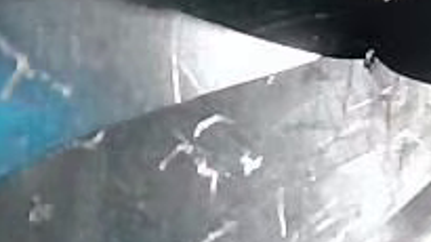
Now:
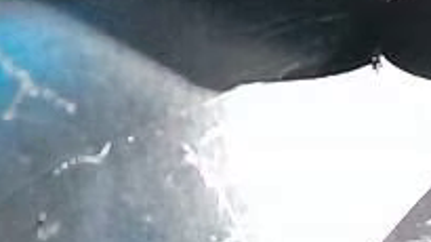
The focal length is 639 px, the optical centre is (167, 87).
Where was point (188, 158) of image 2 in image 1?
moved
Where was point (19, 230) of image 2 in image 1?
moved
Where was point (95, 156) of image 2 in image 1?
moved
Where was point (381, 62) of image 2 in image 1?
moved
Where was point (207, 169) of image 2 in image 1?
moved
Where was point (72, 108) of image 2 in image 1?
moved
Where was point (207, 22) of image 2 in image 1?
moved
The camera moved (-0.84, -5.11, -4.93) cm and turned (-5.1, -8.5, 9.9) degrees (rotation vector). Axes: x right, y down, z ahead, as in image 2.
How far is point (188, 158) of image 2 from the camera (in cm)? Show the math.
In image 1: it moved, so can't triangulate
Depth by eye ≈ 8.8 cm
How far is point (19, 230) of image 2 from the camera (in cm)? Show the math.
In image 1: it moved, so can't triangulate
Depth by eye ≈ 7.8 cm
